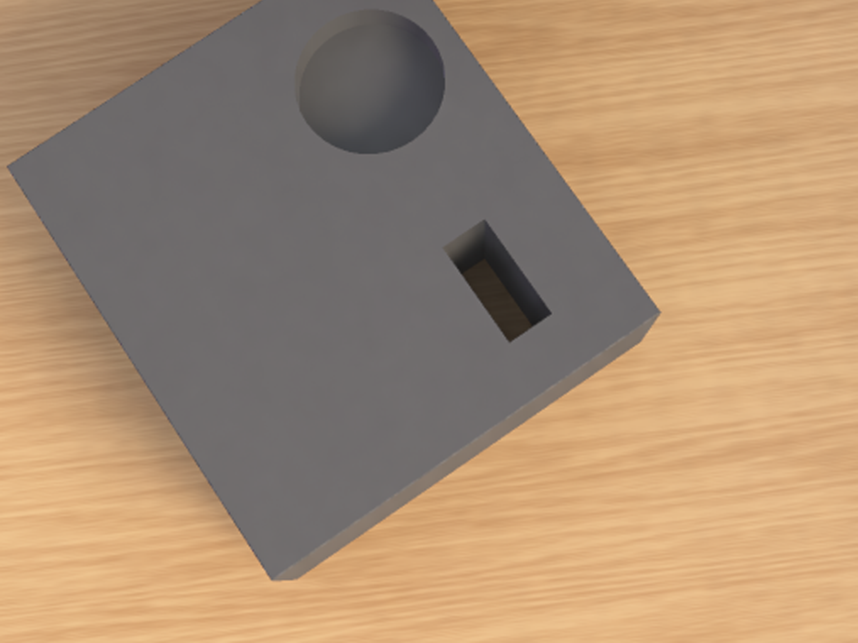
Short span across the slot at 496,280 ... 1.5cm
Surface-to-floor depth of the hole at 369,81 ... 1.3cm
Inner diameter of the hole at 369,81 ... 4.7cm
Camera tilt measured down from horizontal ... 81 deg
